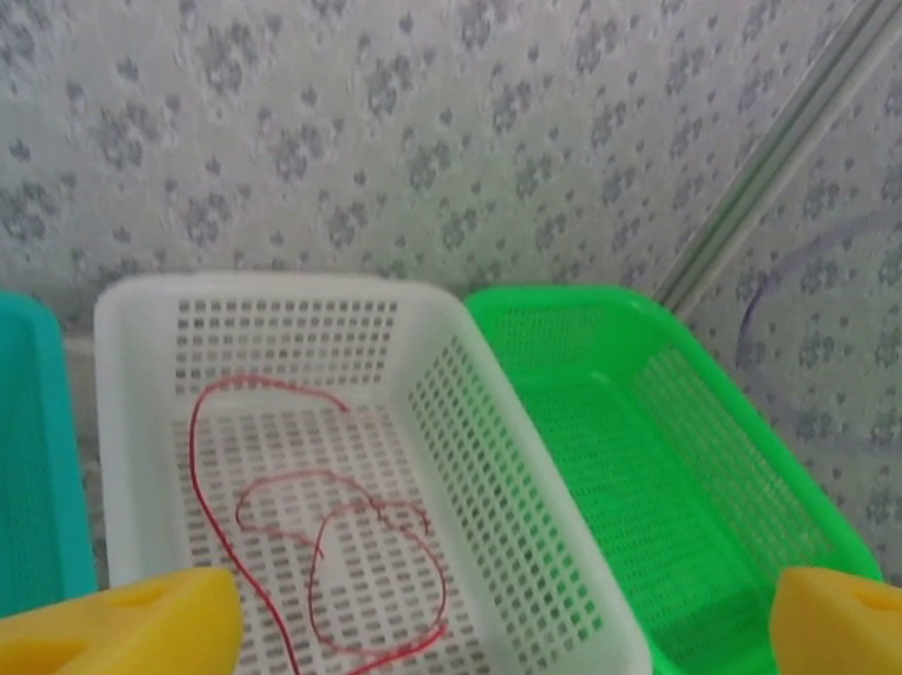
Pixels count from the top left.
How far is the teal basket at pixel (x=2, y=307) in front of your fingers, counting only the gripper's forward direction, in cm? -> 27.6
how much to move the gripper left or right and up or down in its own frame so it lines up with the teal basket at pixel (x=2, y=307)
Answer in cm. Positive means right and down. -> (-28.7, 6.3)
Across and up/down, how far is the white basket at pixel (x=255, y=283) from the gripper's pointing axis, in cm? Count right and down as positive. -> (-17.6, 8.2)
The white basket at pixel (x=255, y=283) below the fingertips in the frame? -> no
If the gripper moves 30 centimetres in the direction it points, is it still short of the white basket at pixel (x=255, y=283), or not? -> yes
